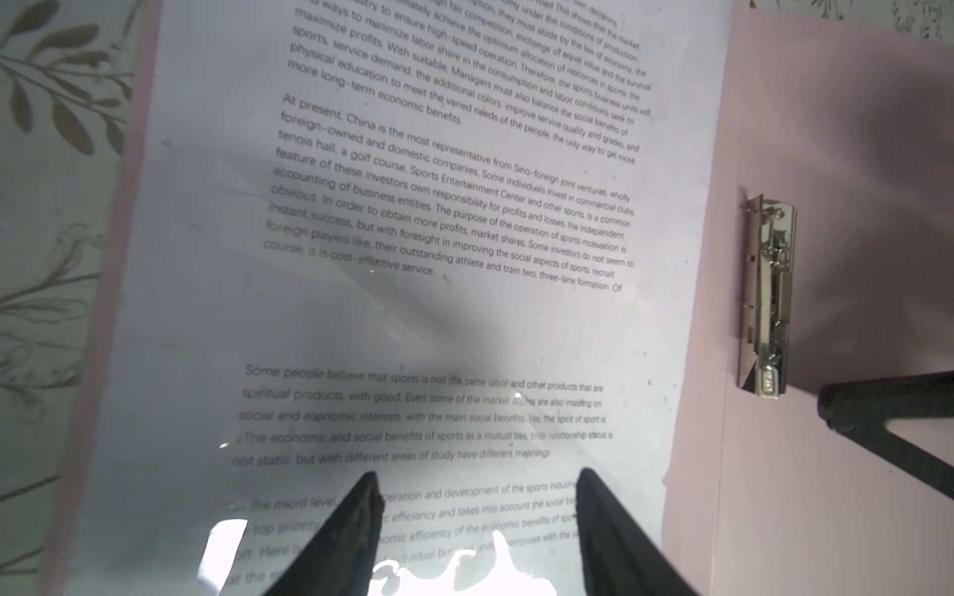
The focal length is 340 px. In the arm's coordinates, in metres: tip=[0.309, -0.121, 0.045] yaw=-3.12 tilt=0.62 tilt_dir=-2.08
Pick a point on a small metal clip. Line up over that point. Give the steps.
Small metal clip: at (770, 234)
Spot straight below the gripper: (444, 450)
Error right in the picture ≈ 0.170 m
Error up in the picture ≈ 0.086 m
Picture right, in the arm's axes = (cos(yaw), sin(yaw)) = (cos(-3.12), sin(-3.12)) = (-1.000, -0.022)
Picture up, in the arm's axes = (-sin(yaw), cos(yaw)) = (0.022, -1.000)
Move = error right × picture right + error up × picture up = 0.170 × (-1.000, -0.022) + 0.086 × (0.022, -1.000) = (-0.168, -0.090) m
Goal = tip + move = (0.309, -0.121) + (-0.168, -0.090) = (0.141, -0.211) m
Distance to move = √((-0.168)² + (-0.090)²) = 0.191 m
Lined up to begin with (within 0.02 m)? 0.191 ≥ 0.02, so no
